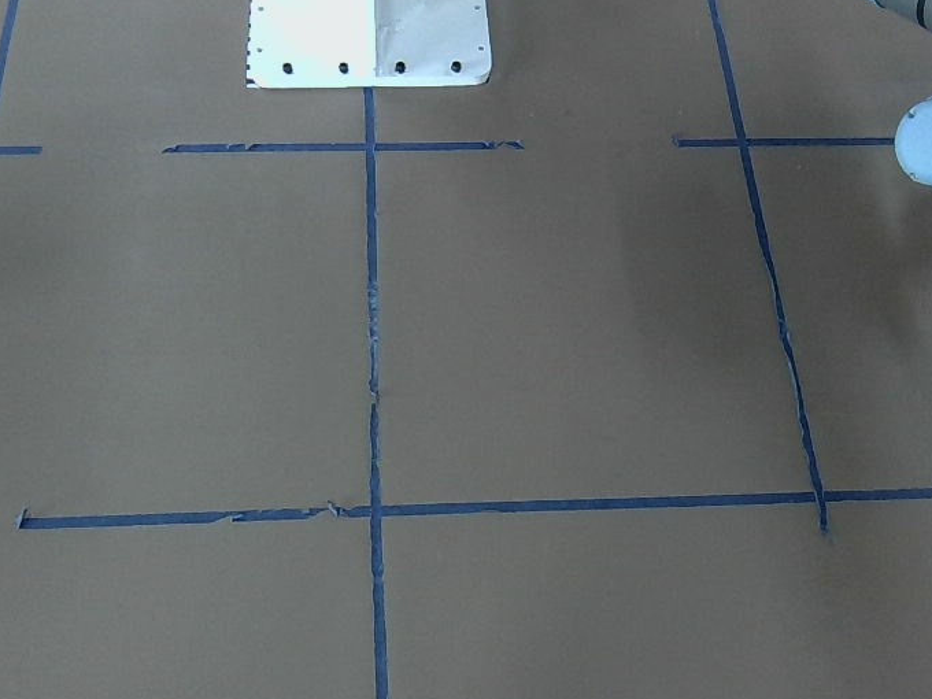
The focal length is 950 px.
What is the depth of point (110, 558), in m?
0.81
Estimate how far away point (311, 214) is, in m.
0.96
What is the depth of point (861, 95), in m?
1.06
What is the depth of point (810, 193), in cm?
100.4
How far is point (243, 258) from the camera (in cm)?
93.7
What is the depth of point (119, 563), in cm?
80.9
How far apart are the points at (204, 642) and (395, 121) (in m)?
0.57
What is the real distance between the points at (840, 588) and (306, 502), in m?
0.47
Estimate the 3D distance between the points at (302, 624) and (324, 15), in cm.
66.0
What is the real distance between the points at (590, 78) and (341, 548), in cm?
59.5
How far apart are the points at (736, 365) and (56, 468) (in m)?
0.64
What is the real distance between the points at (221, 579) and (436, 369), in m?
0.27
